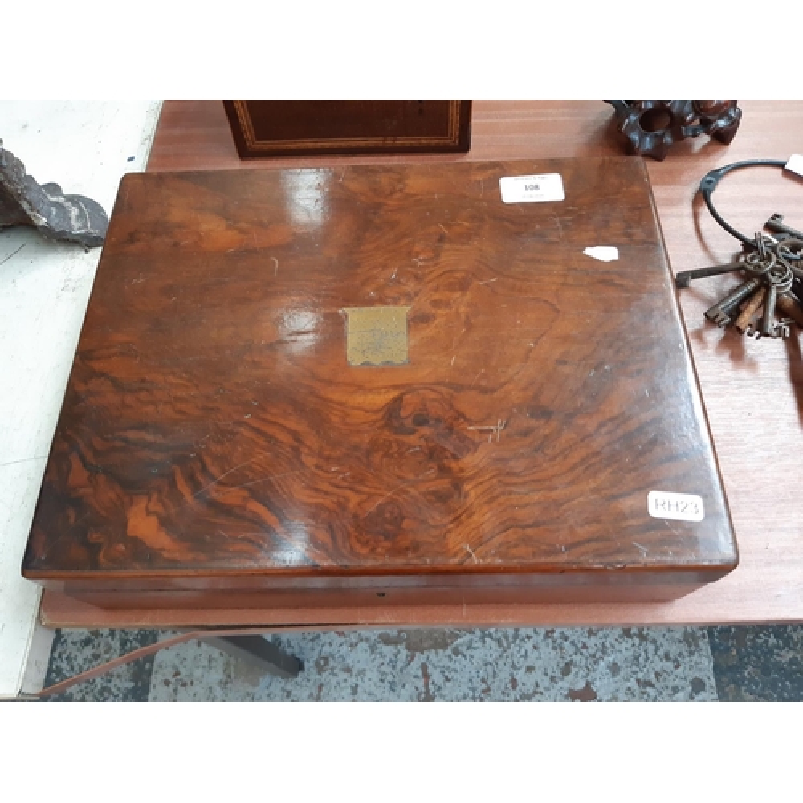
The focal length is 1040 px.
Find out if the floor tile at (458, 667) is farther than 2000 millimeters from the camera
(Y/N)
N.
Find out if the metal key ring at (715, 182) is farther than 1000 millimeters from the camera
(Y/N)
N.
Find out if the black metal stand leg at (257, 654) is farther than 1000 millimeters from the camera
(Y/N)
N.
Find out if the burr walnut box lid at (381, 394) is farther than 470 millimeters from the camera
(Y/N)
Y.
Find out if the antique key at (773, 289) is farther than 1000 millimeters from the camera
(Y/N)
N.
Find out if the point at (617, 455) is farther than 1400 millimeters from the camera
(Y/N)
N.
